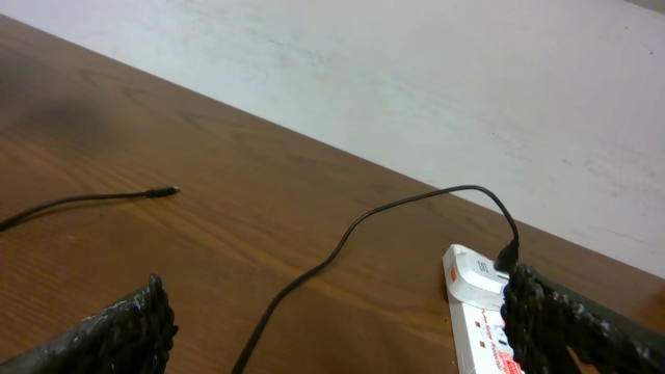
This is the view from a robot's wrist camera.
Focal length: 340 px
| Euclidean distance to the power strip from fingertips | 27.4 centimeters |
